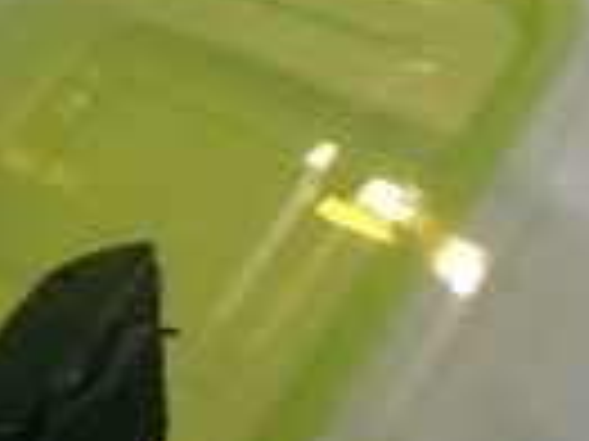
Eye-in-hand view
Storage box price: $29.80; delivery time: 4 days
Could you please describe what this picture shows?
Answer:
It is a blurry close-up of a shiny, translucent yellow-green plastic object with bright light reflections, with a dark pointed gripper tip at the lower left and a pale grey surface at the right.
By what amount is the spot at pixel (141, 38) deeper than the spot at pixel (492, 335)?
Answer:
~7 centimetres.
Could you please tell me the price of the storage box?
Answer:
The storage box costs $29.80.
For the log: distance between the spot at pixel (141, 38) and the container at (141, 146)?
Answer:
~3 centimetres.
What's the camera depth reading for the spot at pixel (227, 177)?
Answer:
~21 centimetres.
Which is more close to camera, the spot at pixel (514, 128) or the container at (141, 146)?
Answer:
The spot at pixel (514, 128).
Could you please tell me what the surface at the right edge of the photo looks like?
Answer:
It is a plain, pale grey surface.
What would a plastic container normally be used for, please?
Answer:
Storing or carrying things
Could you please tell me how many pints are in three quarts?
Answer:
6 pints
